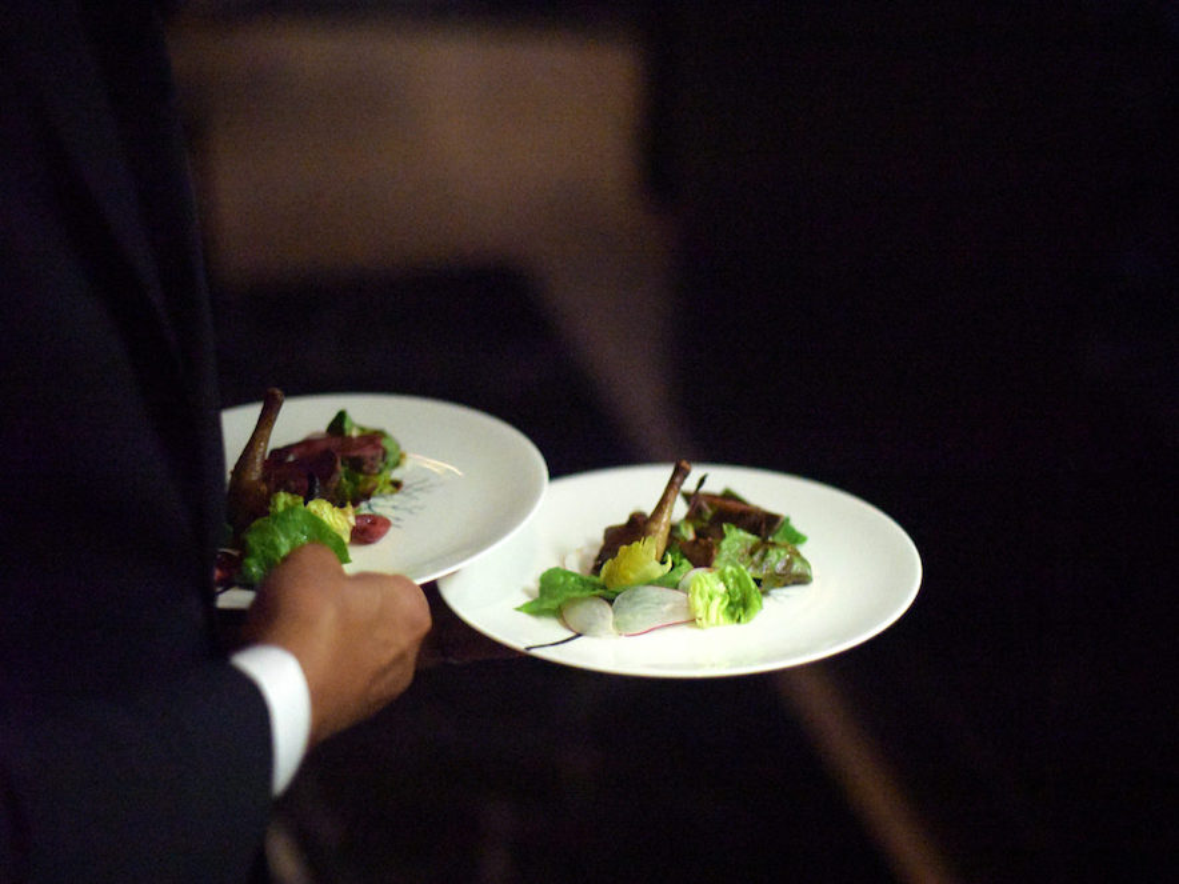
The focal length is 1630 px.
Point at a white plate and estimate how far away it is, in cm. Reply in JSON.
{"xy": [763, 644], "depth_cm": 95.8}
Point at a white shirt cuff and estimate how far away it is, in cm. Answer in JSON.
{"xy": [280, 704], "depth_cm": 81.6}
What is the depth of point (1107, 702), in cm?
106.8
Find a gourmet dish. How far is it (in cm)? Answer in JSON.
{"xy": [678, 567], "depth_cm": 102.9}
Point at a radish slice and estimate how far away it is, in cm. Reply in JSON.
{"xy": [650, 610], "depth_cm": 97.7}
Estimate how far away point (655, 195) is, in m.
1.46
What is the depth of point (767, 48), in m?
1.33
